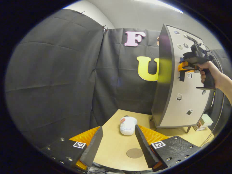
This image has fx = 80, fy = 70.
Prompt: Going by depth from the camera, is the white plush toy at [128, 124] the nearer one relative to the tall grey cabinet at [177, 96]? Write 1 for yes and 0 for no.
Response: 0

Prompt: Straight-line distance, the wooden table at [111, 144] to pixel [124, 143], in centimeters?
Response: The actual distance between the wooden table at [111, 144] and pixel [124, 143] is close to 8.3 centimeters.

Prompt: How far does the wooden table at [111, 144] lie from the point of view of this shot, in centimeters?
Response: The range from the camera to the wooden table at [111, 144] is 35.1 centimeters.

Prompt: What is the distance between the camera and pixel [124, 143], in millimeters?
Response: The range from the camera to pixel [124, 143] is 365 millimeters.

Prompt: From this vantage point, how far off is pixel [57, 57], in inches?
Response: Pixel [57, 57] appears at a camera distance of 19.0 inches.

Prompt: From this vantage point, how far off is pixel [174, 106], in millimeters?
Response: In camera coordinates, pixel [174, 106] has a depth of 351 millimeters.

